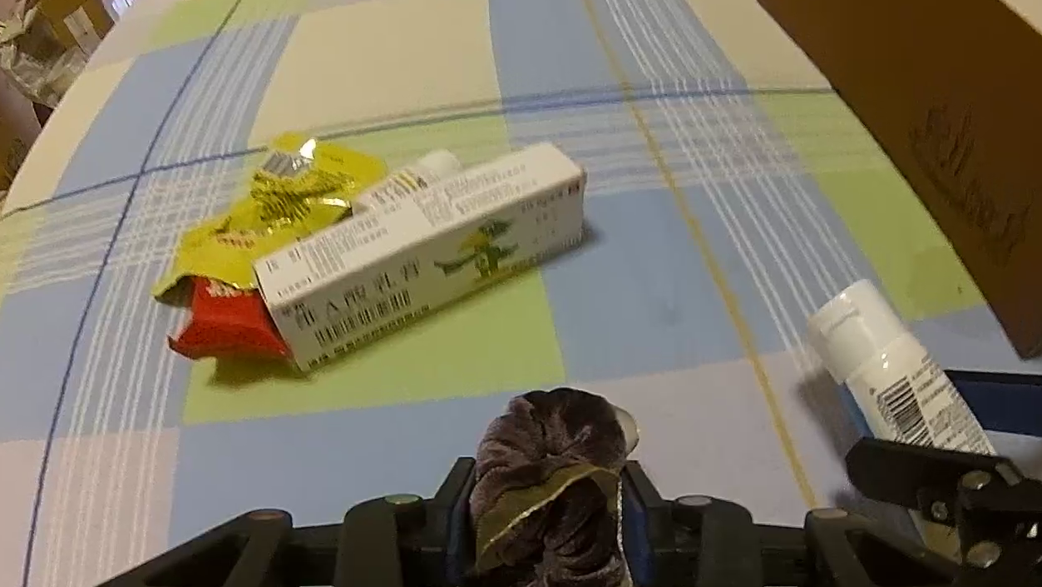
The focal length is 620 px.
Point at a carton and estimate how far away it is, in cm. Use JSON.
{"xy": [435, 260], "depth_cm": 21.4}
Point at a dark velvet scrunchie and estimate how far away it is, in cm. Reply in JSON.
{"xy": [547, 501], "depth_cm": 12.9}
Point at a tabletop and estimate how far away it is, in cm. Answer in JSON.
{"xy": [402, 43], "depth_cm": 36.1}
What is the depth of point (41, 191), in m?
0.291
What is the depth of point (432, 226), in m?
0.208
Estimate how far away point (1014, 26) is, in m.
0.177
